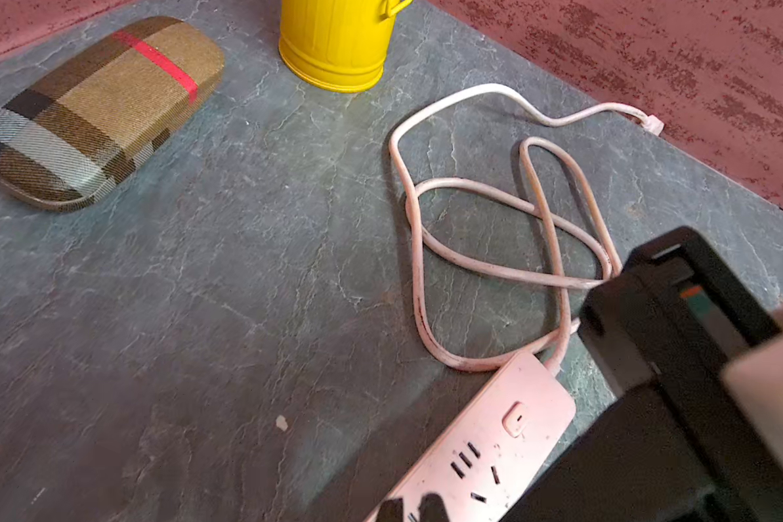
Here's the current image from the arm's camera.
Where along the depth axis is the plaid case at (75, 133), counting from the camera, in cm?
Approximately 23.9 centimetres.
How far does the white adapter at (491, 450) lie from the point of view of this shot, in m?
0.217 metres from the camera.
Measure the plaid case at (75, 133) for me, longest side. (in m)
That's around 0.154 metres.
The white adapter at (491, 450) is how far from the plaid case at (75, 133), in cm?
Roughly 26.9 centimetres in a straight line.
